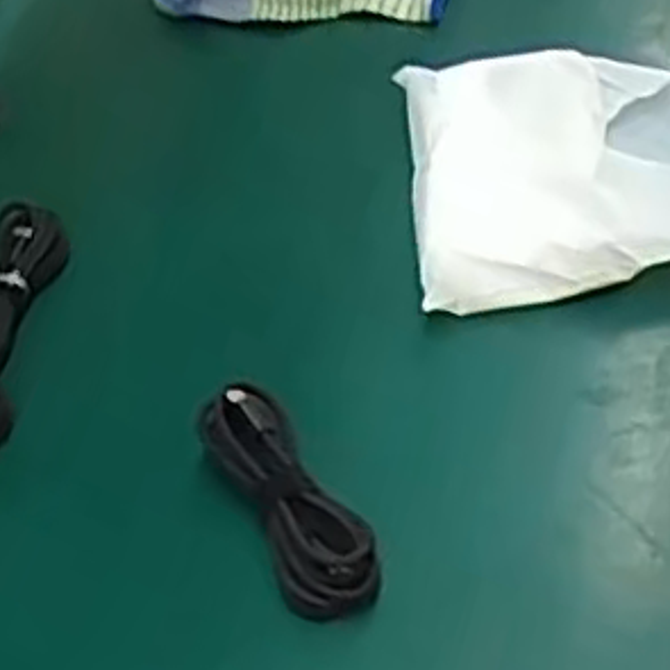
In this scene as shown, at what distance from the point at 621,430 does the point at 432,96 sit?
0.749ft

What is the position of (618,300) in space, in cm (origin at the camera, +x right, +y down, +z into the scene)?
(12.8, -1.5, 56.8)

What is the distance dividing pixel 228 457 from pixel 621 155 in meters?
0.257

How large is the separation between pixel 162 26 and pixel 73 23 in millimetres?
76

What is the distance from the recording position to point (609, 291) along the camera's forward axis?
56.5cm

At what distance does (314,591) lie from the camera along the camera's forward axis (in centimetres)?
46.1

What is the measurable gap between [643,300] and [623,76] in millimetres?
153

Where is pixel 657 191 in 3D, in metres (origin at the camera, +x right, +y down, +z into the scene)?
(0.150, -0.067, 0.587)

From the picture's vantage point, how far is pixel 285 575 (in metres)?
0.469

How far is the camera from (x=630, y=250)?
548mm

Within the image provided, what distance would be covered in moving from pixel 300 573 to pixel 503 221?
195mm

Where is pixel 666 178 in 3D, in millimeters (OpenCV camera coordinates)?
(158, -75, 600)

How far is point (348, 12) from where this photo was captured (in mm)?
774

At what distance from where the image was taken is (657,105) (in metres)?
0.651

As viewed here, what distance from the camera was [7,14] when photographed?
0.848 meters

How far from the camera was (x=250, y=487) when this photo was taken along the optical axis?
19.58 inches

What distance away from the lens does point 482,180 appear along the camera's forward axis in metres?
0.596

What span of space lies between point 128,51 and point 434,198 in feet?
0.926
